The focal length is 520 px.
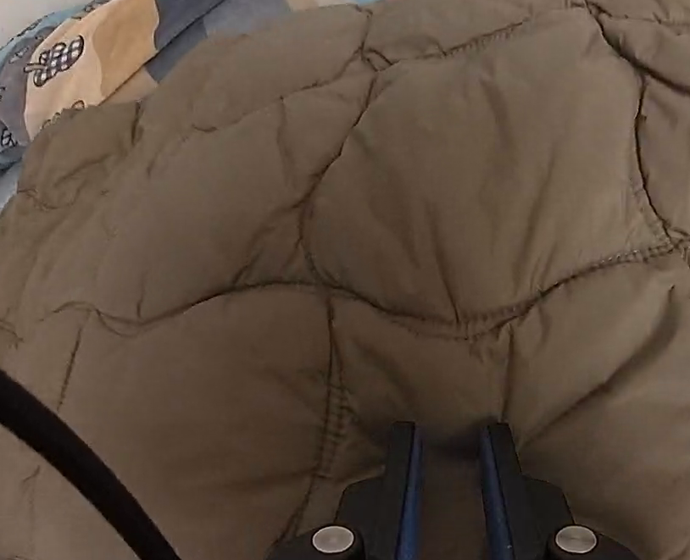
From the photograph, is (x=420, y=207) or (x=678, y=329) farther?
(x=420, y=207)

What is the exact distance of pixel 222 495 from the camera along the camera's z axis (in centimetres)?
12.9

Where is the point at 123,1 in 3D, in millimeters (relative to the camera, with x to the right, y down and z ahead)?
(-327, -384, 609)

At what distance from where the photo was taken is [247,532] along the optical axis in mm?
124

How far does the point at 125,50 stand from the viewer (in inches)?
23.29

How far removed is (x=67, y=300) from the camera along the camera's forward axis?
20.1 cm

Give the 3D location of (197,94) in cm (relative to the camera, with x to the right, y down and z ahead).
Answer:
(-7.2, -8.6, 22.9)

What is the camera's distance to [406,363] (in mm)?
126

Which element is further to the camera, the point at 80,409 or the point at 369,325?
the point at 80,409

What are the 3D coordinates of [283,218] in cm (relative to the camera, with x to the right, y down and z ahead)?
(-1.9, -1.9, 16.0)

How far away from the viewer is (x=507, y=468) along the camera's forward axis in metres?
0.093

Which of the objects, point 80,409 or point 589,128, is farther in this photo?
point 80,409

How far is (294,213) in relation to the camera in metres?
0.159

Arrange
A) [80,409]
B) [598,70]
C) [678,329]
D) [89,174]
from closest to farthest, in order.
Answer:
[678,329] < [598,70] < [80,409] < [89,174]

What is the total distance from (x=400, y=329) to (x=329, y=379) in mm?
23

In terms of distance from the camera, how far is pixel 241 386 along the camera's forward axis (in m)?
0.137

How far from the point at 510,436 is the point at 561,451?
13 mm

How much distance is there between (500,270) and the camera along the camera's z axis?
120 millimetres

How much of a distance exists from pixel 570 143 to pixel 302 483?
111 mm

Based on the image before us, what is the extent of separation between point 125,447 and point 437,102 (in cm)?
13.7

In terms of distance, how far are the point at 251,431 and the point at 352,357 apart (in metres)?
0.034

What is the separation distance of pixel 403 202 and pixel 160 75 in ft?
1.915

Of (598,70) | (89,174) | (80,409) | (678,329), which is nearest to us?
(678,329)
